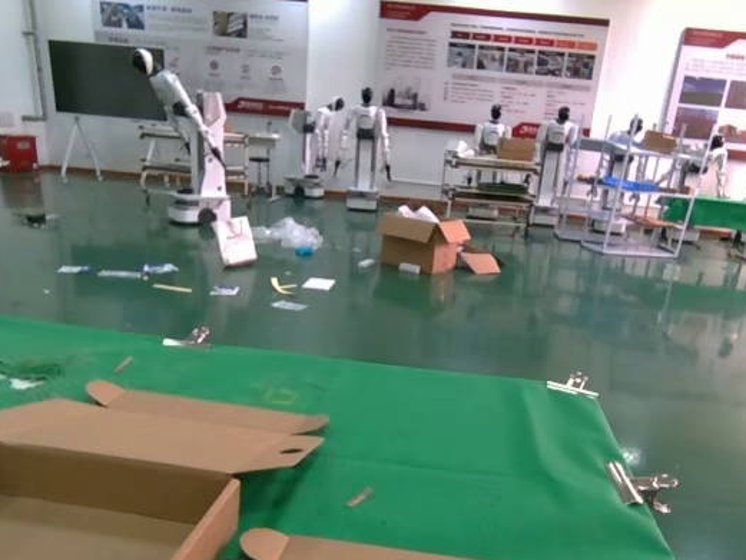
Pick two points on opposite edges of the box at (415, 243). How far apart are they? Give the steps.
True size ≈ 63.3 cm
Opposite edges: (382, 240), (458, 248)
Apparent size = sqrt((458 - 382)^2 + (248 - 240)^2) = 76 px
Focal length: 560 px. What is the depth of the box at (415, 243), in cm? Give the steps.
Distance = focal length * true size / apparent size = 560 * 63.3 / 76 = 466.4 cm
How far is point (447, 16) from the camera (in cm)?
657.2
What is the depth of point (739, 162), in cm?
639.1
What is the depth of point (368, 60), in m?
6.810
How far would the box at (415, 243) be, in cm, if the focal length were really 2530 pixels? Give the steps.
Distance = focal length * true size / apparent size = 2530 * 63.3 / 76 = 2107.2 cm
